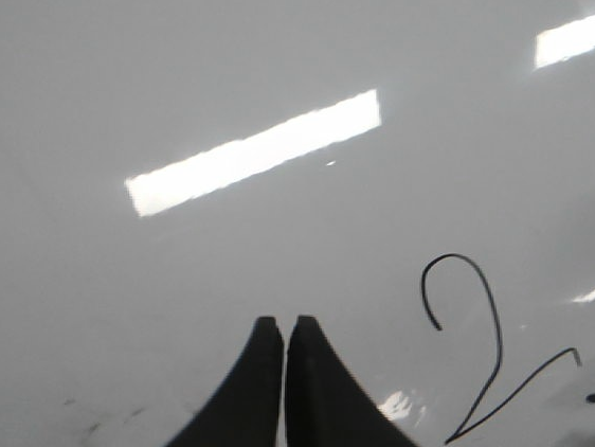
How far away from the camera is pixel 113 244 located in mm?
300

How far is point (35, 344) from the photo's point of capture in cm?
27.2

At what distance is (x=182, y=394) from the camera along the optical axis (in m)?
0.28

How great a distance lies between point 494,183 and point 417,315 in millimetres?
114

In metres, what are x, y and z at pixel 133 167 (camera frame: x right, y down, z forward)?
(-0.101, -0.034, 0.320)

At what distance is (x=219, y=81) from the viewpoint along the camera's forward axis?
0.35 meters

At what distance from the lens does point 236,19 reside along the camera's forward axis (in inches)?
14.79

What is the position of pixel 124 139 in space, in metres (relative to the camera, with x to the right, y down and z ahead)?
(-0.109, -0.053, 0.326)

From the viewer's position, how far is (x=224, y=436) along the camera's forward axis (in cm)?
7.0

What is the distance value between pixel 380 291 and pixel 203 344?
0.357ft

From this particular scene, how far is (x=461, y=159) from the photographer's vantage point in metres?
0.37

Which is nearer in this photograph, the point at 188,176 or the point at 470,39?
the point at 188,176

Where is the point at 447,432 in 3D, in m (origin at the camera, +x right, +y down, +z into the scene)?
(0.082, 0.114, 0.295)

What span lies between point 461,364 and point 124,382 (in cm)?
18.9

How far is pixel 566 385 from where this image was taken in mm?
319

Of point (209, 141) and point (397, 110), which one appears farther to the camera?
point (397, 110)

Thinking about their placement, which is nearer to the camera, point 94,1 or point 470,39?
point 94,1

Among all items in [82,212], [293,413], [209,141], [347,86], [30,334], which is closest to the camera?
[293,413]

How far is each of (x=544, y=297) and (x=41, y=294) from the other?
0.983ft

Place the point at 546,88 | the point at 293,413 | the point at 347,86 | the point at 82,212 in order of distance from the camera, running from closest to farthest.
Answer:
the point at 293,413
the point at 82,212
the point at 347,86
the point at 546,88

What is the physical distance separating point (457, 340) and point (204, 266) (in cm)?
15.6

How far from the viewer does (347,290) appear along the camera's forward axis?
314mm

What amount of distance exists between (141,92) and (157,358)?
171 millimetres
